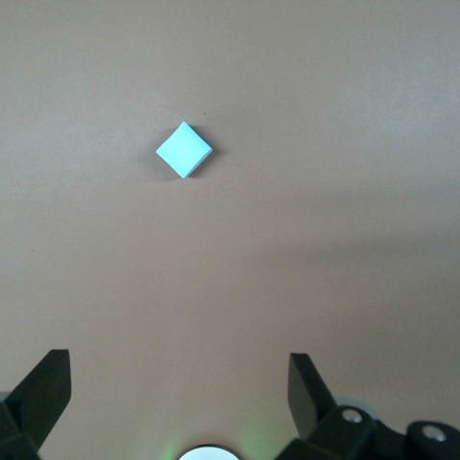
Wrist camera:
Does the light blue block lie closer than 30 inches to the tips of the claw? yes
